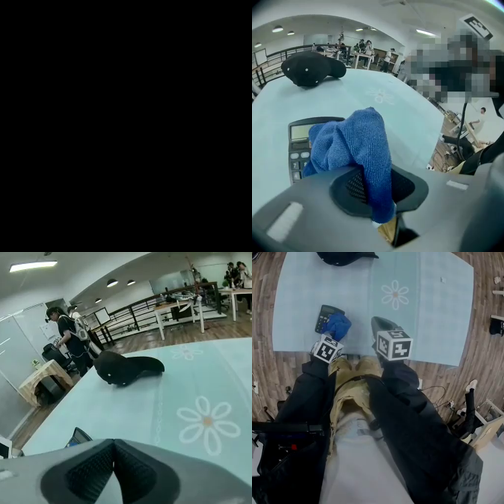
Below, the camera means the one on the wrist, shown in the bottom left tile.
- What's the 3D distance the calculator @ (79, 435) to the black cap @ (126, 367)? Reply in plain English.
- A straight line from the calculator @ (79, 435) to the black cap @ (126, 367) would be 26.2 centimeters long.
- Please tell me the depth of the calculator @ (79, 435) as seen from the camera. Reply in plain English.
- The estimated depth of the calculator @ (79, 435) from the camera is 28.6 centimeters.
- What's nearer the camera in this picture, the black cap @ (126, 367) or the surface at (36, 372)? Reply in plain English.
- In the depth comparison of the black cap @ (126, 367) and the surface at (36, 372), the closer one is the black cap @ (126, 367).
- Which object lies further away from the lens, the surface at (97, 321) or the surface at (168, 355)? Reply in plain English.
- Between the surface at (168, 355) and the surface at (97, 321), the one that lies farther from the camera is the surface at (97, 321).
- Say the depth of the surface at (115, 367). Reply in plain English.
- As far as I can tell, the surface at (115, 367) is 38.1 centimeters from the camera.
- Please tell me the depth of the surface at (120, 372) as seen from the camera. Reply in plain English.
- The surface at (120, 372) sits 38.5 centimeters from the camera.
